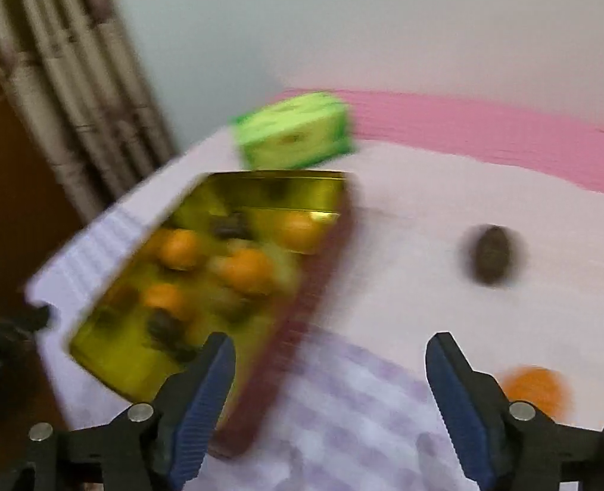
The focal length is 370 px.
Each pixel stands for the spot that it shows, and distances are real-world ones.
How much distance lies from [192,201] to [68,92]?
35.94 inches

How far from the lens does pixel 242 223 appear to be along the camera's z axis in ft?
1.14

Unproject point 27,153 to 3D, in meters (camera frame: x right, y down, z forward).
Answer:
(-0.954, -0.310, 0.976)

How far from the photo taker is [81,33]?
0.86 m

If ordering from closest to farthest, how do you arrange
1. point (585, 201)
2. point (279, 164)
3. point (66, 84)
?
1. point (585, 201)
2. point (279, 164)
3. point (66, 84)

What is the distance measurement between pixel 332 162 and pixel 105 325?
304mm

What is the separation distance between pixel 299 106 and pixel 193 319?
0.27m

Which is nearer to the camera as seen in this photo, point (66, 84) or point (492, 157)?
point (492, 157)

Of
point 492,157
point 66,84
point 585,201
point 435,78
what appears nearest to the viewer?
point 585,201

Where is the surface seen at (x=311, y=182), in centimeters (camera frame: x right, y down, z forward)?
(0.8, -5.7, 33.3)

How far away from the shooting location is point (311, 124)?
398 mm

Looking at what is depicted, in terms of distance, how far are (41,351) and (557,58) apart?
703 mm

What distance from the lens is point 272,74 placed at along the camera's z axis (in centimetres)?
69.5

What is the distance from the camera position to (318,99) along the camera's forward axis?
1.388ft

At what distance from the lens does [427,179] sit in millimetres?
353

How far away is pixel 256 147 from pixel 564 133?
1.230ft

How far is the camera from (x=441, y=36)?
16.56 inches

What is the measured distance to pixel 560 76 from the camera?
0.34 metres

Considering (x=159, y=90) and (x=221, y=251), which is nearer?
(x=221, y=251)

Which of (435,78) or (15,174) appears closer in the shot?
(435,78)

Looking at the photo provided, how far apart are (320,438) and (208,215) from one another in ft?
0.89

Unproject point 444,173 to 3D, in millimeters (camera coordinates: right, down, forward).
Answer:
(145, -75, 352)

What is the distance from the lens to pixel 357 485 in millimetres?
169
